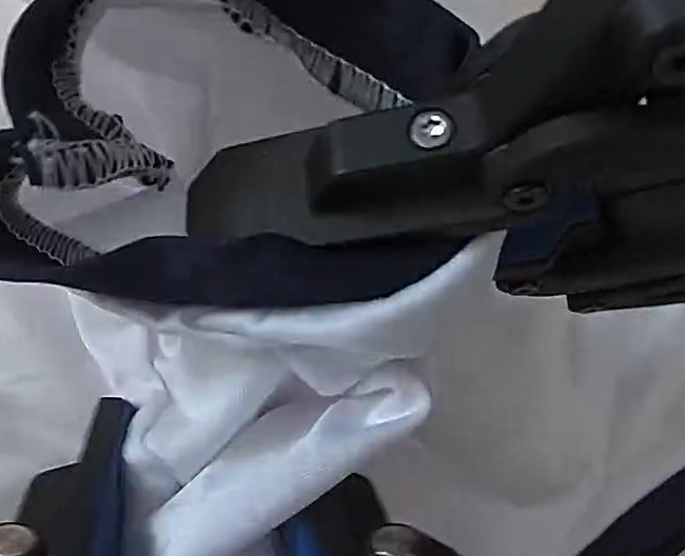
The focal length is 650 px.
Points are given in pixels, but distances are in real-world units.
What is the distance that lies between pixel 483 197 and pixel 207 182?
1.59 inches

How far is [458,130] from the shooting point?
2.83 inches

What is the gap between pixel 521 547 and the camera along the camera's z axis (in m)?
0.149

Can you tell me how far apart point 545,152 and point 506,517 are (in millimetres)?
112

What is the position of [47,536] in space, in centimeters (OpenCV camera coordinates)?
(-3.8, 3.6, 7.7)

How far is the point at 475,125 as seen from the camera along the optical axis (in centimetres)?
7.0

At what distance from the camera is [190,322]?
0.087 metres

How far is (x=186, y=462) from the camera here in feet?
0.316

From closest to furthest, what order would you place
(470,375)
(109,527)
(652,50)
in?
(652,50) < (109,527) < (470,375)

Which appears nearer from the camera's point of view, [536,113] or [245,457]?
[536,113]

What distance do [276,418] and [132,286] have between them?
0.031 m

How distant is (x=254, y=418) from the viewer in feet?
0.315

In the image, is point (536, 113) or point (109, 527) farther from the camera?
point (109, 527)

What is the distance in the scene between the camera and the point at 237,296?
0.084m

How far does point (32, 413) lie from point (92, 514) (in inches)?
1.78

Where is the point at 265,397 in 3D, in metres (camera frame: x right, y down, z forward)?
(-0.011, 0.018, 0.094)

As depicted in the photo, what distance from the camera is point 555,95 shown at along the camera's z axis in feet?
0.201
